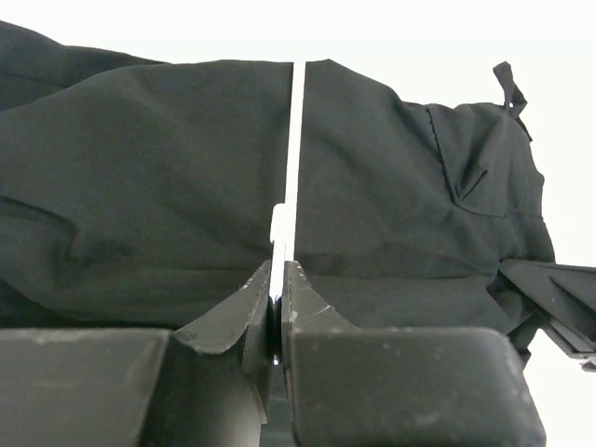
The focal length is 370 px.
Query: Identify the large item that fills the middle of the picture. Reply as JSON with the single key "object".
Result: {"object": "dark fabric garment"}
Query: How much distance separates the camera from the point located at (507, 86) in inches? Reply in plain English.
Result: The point located at (507, 86) lies at roughly 12.7 inches from the camera.
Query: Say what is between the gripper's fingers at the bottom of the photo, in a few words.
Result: A thin white strip-like object
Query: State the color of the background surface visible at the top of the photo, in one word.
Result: White
